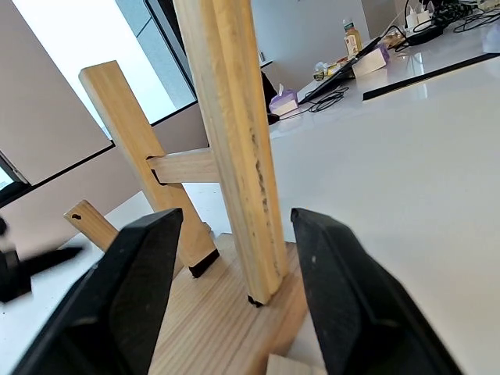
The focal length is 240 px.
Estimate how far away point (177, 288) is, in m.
0.24
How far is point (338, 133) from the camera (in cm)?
46.8
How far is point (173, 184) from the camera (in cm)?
23.8
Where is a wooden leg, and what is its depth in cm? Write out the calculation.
Location: (105, 83)
Opposite edges: (95, 66), (202, 266)
Apparent span = sqrt((202 - 95)^2 + (266 - 66)^2) = 227 px
Physical span ≈ 21.2 cm
Distance = focal length * physical span / apparent span = 240 * 21.2 / 227 = 22.4 cm
